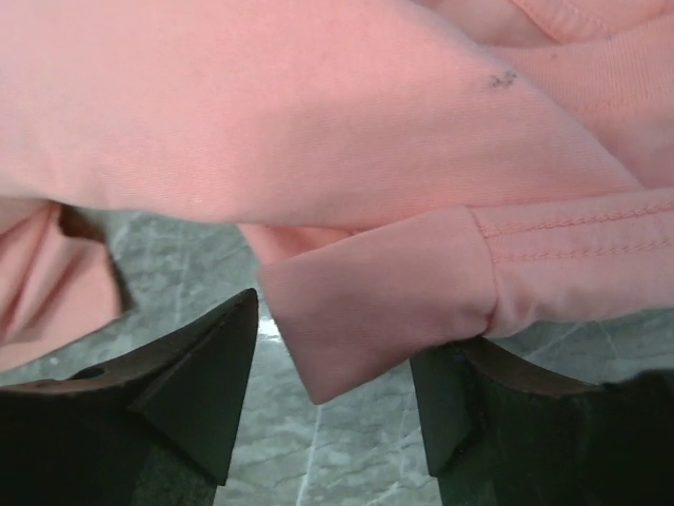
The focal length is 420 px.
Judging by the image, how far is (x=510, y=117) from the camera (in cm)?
9.2

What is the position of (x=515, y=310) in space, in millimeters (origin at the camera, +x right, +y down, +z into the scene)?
(40, 14, 97)

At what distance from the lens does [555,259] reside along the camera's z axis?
0.310 feet

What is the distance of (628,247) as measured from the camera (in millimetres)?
92

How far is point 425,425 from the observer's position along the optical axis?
115 mm

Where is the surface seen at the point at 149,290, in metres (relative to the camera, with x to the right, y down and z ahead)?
(-0.089, 0.018, 0.187)

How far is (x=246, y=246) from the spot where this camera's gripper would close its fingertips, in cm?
4.6

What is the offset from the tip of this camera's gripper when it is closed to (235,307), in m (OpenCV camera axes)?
(-0.028, -0.002, -0.025)

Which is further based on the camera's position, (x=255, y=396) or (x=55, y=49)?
(x=255, y=396)

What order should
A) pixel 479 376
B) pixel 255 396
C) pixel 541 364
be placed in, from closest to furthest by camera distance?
1. pixel 479 376
2. pixel 541 364
3. pixel 255 396

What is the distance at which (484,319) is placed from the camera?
10.1 cm

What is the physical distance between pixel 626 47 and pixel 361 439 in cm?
16.4

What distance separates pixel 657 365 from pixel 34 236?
9.96 inches

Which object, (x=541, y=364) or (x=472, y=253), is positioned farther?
(x=541, y=364)

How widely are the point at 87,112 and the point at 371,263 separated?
3.55 inches

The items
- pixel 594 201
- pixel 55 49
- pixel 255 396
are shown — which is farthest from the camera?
pixel 255 396

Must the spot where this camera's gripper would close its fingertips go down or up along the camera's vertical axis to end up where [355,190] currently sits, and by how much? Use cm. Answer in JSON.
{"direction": "up", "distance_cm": 3.4}

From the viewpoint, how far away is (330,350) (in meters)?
0.109

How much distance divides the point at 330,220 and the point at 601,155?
0.068 m

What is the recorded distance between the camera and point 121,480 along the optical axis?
65 millimetres

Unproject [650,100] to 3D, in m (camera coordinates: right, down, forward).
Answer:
(0.084, -0.042, 0.113)

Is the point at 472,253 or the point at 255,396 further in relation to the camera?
the point at 255,396

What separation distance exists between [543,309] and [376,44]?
73mm

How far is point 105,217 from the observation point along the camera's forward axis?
7.33 inches

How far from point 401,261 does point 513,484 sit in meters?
0.053

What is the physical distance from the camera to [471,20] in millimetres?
131

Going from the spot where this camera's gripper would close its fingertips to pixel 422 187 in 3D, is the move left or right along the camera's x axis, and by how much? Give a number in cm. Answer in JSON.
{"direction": "right", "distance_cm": 2.4}
